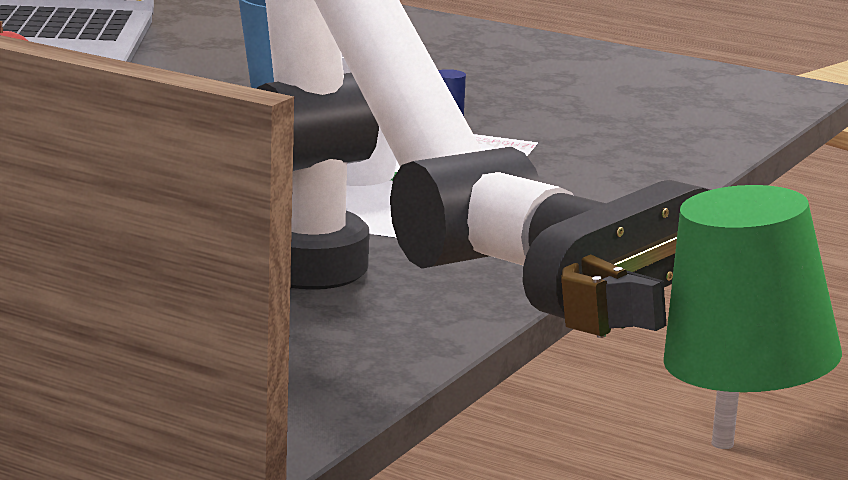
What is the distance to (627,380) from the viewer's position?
2.792m

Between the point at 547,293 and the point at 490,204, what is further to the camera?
the point at 490,204

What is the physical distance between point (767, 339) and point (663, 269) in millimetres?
110

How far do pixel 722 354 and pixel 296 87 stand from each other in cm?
46.2

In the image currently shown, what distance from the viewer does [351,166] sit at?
1.594 metres

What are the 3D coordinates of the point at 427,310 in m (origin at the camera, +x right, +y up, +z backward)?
(0.002, -0.047, -1.372)

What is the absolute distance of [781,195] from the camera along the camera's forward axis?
40.20 inches

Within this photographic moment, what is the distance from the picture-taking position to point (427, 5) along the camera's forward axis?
185.07 inches

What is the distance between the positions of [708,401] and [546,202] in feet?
5.489

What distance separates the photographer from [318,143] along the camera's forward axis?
1.366m

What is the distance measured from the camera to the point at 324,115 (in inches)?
53.73

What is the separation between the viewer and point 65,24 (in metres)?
1.974

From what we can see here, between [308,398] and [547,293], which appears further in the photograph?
[308,398]

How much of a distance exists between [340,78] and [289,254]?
1.168 ft

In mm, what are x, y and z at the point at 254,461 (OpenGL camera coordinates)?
(-88, -115, -1072)

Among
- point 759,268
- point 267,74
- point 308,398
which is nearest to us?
point 759,268

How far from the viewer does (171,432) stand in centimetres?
109.5
